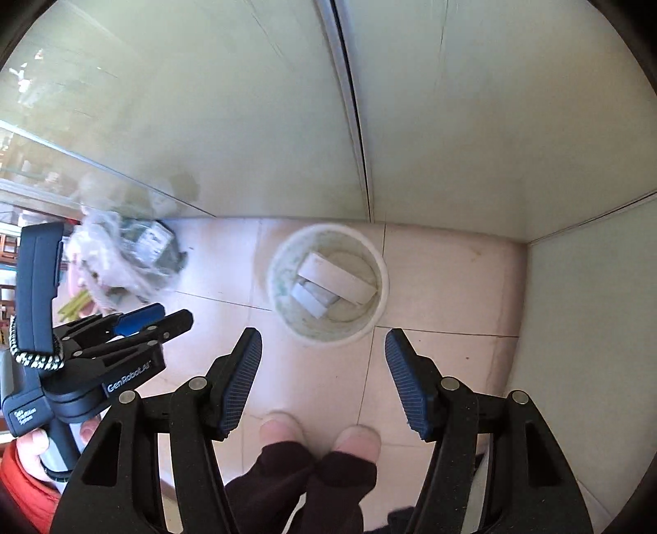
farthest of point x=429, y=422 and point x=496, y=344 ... Point x=496, y=344.
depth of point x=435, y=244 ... 43 cm.
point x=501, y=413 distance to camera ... 6 cm.
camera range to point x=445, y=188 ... 18 cm.
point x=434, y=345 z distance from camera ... 44 cm.
